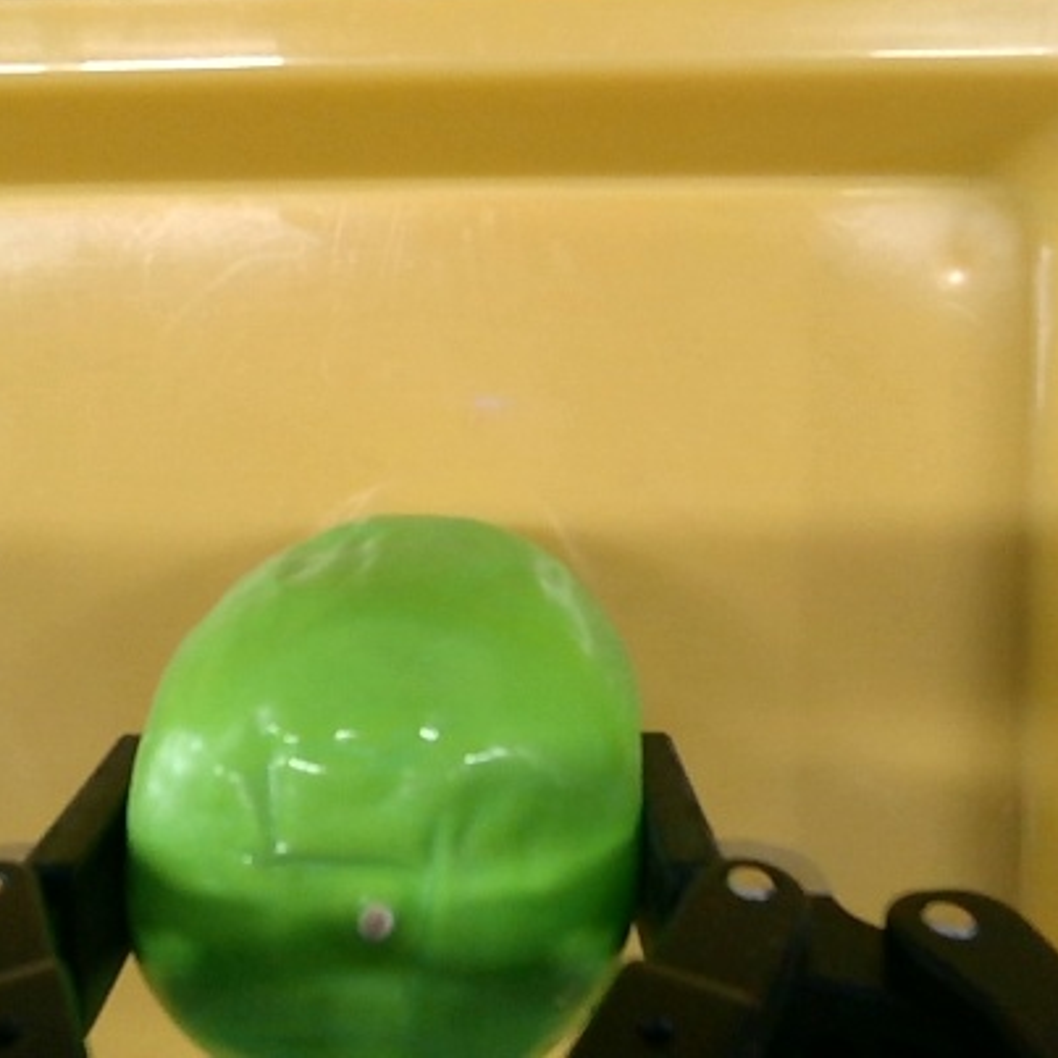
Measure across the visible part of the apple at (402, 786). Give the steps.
Actual size ≈ 6.2 cm
Edge pixels: (132, 786), (641, 786)
Size in pixels = 641 − 132 = 509 px
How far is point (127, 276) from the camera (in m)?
0.184
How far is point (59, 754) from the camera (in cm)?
18.8
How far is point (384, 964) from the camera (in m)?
0.111
